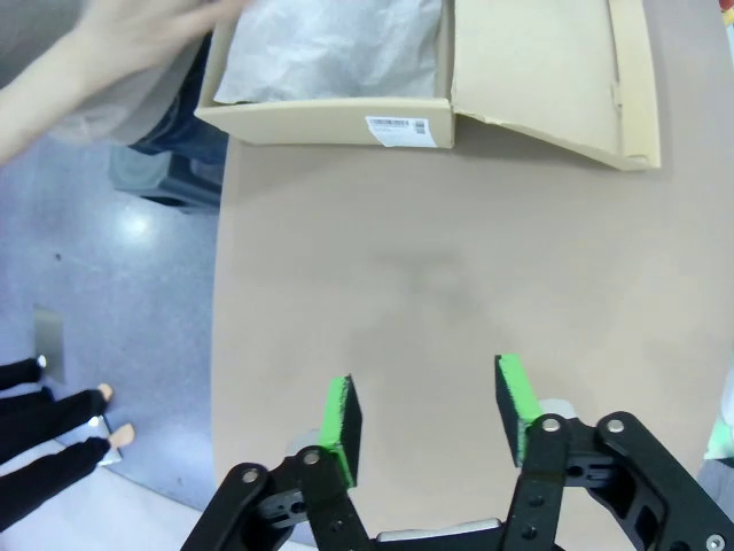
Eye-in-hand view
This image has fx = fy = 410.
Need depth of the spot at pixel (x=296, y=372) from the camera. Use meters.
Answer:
~0.430 meters
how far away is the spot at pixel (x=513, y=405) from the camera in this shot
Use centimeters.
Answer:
~11.3 centimeters
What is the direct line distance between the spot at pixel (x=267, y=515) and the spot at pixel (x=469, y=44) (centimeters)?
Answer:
~44.0 centimeters
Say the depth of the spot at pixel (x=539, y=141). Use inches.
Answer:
~14.5 inches
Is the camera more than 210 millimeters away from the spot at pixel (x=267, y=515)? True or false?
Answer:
false
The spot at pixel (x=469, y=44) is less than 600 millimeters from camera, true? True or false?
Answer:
true
